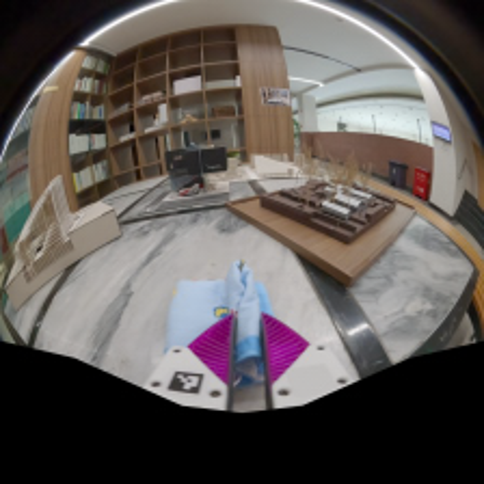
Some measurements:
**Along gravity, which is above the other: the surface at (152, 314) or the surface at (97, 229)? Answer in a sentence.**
It's the surface at (97, 229).

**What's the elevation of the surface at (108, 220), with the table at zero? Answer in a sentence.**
Its height is 2.4 in.

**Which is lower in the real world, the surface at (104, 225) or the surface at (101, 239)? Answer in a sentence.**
The surface at (101, 239) is lower.

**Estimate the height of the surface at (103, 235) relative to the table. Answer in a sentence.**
It's 1.1 in up.

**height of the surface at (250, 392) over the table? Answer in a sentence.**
It's 0.0 in up.

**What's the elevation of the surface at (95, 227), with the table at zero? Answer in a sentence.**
It's 2.3 in up.

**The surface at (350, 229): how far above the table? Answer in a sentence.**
It's 1.1 in up.

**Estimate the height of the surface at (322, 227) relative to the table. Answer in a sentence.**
It's 0.8 in up.

